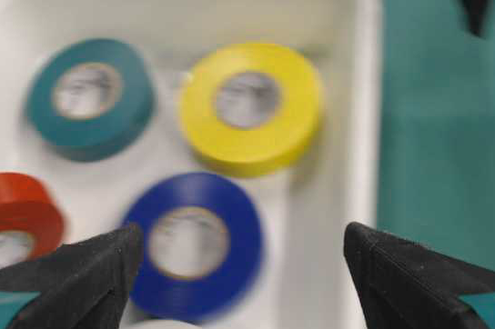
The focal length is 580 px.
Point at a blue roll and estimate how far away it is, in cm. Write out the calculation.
Pixel: (195, 244)
Edge pixels: (187, 174), (201, 320)
Span in the image = √((201 - 187)² + (320 - 174)²) = 147 px
True span ≈ 7.2 cm
Depth = focal length · true span / span in the image = 580 · 7.2 / 147 = 28.4 cm
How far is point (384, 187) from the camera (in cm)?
29.1
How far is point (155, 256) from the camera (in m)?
0.274
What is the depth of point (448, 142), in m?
0.295
